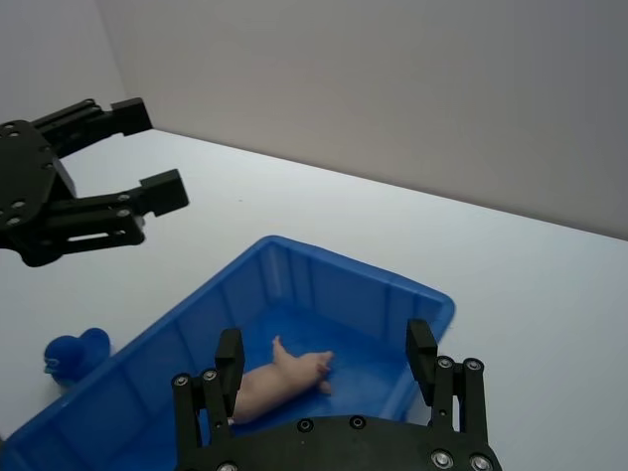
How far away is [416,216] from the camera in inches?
19.36

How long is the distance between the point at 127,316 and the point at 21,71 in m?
0.526

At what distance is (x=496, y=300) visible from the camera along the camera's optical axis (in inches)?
14.66

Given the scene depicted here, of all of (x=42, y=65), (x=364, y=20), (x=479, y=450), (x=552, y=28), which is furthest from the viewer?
(x=42, y=65)

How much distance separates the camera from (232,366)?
0.157 metres

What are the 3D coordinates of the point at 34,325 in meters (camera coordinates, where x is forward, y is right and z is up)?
(0.397, -0.287, -0.092)

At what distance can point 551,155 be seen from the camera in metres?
0.434

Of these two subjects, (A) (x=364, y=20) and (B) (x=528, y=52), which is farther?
(A) (x=364, y=20)

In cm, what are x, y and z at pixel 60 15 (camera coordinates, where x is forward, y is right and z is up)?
(66.2, -43.4, 37.7)

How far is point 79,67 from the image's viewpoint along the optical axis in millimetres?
714

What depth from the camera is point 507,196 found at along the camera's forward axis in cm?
48.7

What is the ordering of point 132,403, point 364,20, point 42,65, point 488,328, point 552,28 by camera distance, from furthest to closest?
point 42,65 → point 364,20 → point 552,28 → point 488,328 → point 132,403

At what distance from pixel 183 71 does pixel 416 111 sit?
428 millimetres

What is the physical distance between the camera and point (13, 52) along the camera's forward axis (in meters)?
0.627

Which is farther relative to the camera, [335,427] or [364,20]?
[364,20]

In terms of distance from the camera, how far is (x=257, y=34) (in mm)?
561

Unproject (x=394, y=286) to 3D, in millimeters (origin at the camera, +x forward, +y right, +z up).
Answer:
(300, 62, -39)

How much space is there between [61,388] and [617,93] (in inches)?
22.71

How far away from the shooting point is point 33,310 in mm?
415

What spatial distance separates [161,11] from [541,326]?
70.0 centimetres

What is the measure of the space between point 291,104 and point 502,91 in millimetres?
296

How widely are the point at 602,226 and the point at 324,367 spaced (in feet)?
1.214

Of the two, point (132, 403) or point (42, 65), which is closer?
point (132, 403)
